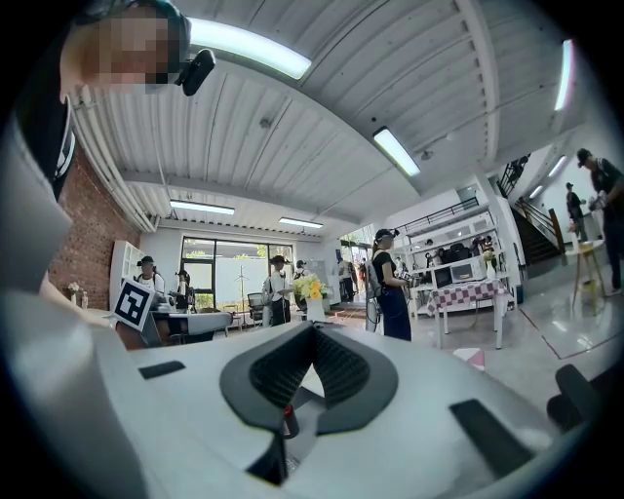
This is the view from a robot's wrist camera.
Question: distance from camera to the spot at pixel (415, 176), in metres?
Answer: That's 2.569 m.

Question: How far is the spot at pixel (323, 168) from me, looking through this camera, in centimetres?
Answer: 232.6 cm, roughly.

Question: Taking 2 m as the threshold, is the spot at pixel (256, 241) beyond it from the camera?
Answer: Yes

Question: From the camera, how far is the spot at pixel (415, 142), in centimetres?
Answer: Close to 175.3 cm.

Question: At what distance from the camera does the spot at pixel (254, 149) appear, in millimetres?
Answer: Depth: 1788 mm.

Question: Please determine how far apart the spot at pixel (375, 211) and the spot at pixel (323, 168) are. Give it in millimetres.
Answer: Looks like 2376 mm.

